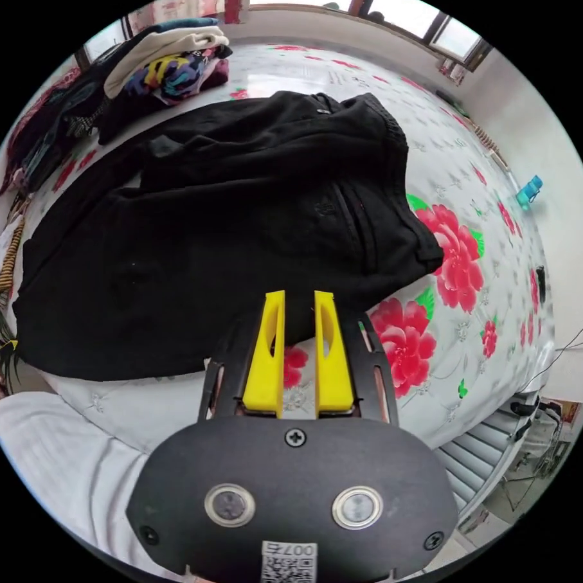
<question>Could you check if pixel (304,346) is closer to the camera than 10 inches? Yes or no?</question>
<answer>yes</answer>
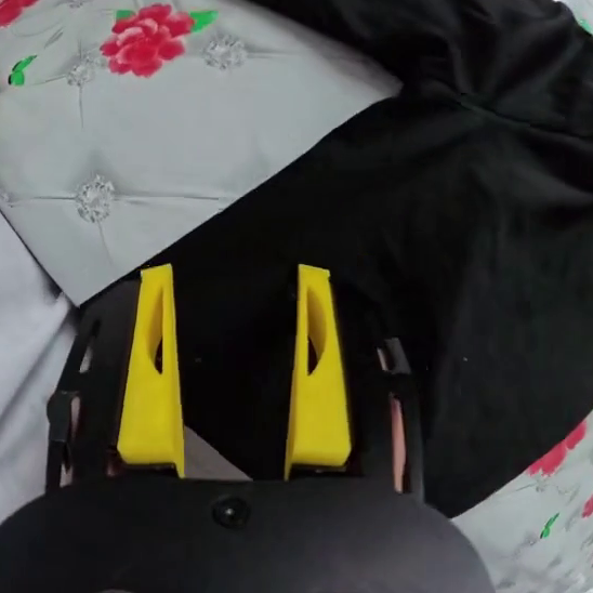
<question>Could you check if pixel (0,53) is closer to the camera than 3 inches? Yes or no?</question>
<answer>no</answer>
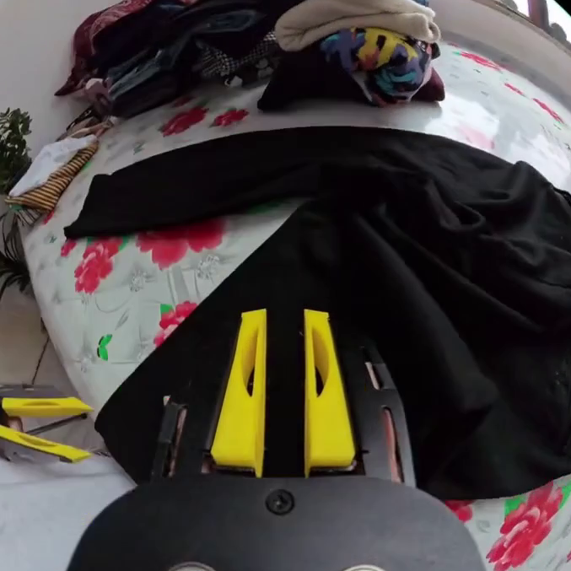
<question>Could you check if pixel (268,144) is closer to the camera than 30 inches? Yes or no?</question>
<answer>yes</answer>
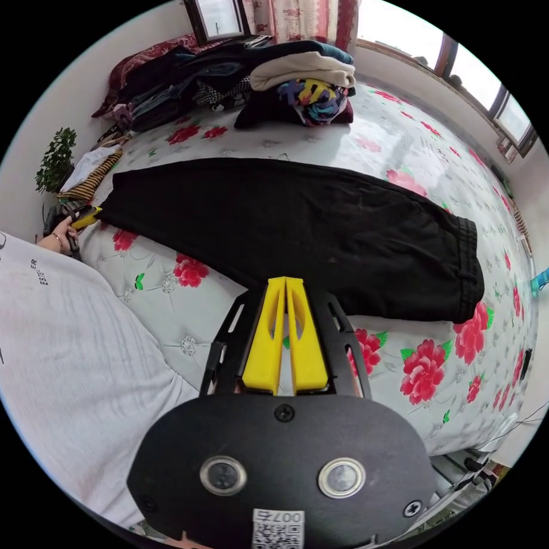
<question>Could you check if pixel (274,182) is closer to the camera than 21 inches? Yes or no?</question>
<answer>yes</answer>
